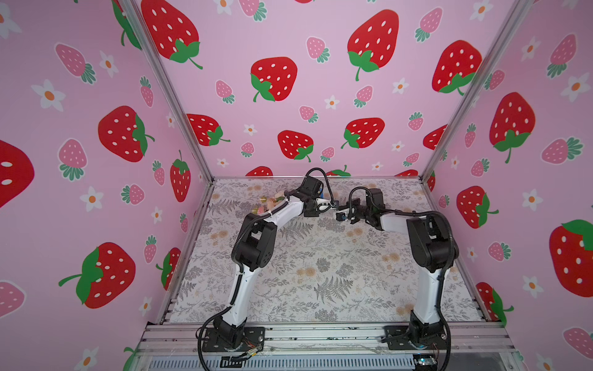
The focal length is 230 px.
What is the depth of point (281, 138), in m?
1.086
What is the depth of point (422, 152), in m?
1.150
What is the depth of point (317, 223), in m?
1.045
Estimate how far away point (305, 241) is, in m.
0.991
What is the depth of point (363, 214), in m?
0.907
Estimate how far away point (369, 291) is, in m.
0.856
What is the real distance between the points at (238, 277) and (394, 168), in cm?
98.8
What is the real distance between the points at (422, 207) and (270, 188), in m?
0.770
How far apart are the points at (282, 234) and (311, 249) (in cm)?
14.7
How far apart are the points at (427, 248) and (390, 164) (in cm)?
74.3
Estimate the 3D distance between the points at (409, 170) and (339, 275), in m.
0.726
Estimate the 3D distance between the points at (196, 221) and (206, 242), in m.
0.179
